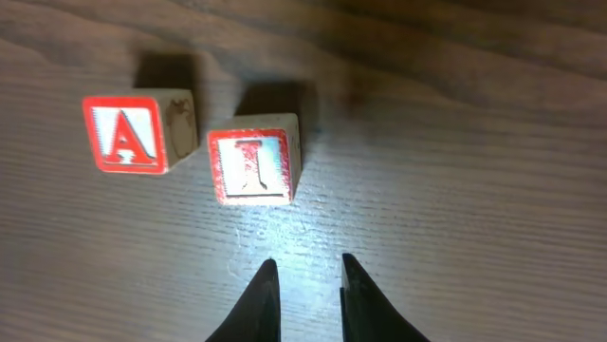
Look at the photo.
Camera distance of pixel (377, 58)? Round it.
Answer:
roughly 0.12 m
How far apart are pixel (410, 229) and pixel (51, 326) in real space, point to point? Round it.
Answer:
roughly 0.23 m
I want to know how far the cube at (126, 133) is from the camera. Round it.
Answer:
roughly 0.11 m
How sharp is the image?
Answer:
Somewhat soft and blurry
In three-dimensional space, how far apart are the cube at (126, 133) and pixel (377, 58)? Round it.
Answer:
roughly 0.10 m
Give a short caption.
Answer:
Two red and white letter blocks sit on a wooden surface in front of a dark gripper.
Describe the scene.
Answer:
Two wooden blocks with red and white faces, showing the letters A and I, rest side by side on a brown wood-grain surface. Two dark gripper fingers reach in from the bottom edge. The rest of the surface in view is mostly empty.
